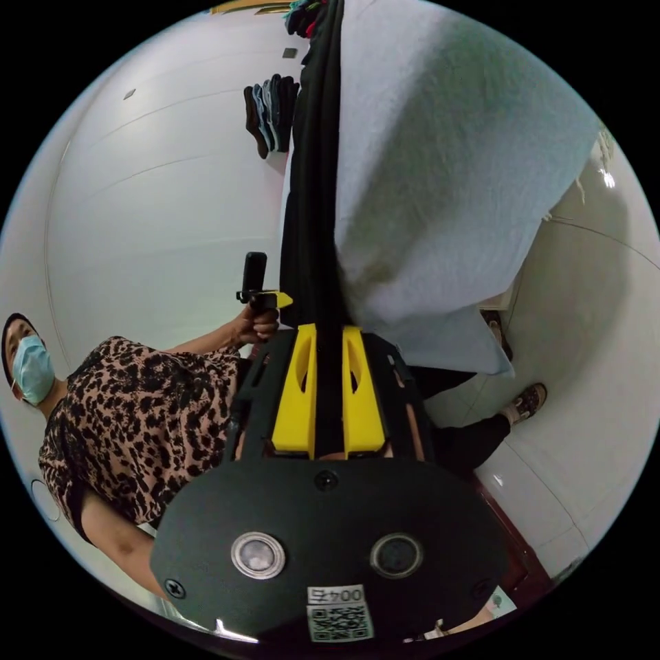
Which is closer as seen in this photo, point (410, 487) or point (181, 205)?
point (410, 487)

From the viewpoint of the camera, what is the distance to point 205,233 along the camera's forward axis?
3.373ft

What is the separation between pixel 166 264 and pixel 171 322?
0.437 meters

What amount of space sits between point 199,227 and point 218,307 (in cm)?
59.4

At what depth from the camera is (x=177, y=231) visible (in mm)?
950

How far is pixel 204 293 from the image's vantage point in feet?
3.928

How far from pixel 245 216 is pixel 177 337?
1030 mm

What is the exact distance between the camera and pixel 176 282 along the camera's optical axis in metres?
1.088

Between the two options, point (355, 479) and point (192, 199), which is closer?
point (355, 479)

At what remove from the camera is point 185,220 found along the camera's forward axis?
0.940m

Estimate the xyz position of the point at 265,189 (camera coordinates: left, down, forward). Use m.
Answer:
(0.419, -0.971, 0.998)

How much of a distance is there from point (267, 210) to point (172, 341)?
1.208 meters

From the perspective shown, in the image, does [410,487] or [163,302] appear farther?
[163,302]

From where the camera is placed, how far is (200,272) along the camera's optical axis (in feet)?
3.703

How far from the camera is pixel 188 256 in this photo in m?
1.054

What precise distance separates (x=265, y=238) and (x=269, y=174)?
448mm

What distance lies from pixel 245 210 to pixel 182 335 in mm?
1036

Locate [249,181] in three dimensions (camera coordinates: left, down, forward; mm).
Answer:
(522, -1025, 947)

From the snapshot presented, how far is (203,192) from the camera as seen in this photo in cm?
89.4

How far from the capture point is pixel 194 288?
3.792ft

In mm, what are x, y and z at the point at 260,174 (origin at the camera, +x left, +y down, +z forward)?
(445, -1070, 941)
